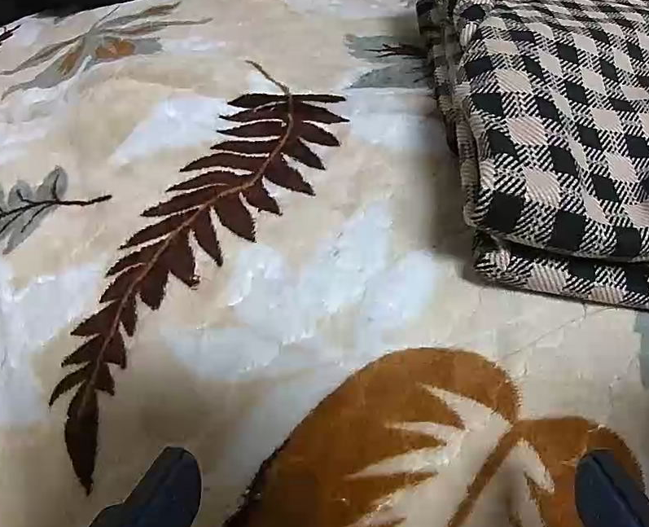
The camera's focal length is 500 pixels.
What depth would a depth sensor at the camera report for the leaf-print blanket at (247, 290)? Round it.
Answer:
approx. 18 cm
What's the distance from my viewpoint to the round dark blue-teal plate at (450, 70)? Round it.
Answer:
no round dark blue-teal plate in view
